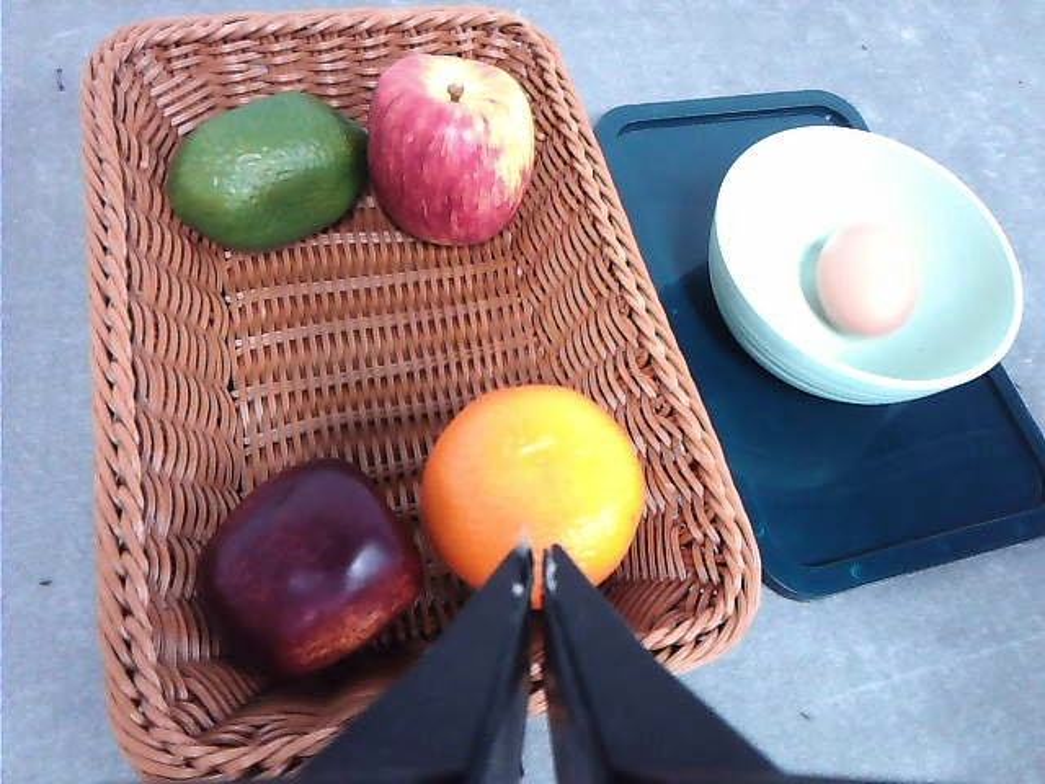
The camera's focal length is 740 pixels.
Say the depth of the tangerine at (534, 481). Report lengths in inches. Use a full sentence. The camera is separated from the tangerine at (534, 481) by 9.4 inches.
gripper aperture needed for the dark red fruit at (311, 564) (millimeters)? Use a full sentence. The dark red fruit at (311, 564) is approximately 61 millimeters in width.
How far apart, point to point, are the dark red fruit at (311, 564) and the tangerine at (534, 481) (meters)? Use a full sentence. The real-world distance between the dark red fruit at (311, 564) and the tangerine at (534, 481) is approximately 0.072 meters.
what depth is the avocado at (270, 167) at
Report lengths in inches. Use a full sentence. The distance between the lens and the avocado at (270, 167) is 11.4 inches.
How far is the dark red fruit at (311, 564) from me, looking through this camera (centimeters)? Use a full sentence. The dark red fruit at (311, 564) lies at roughly 21.8 centimeters from the camera.
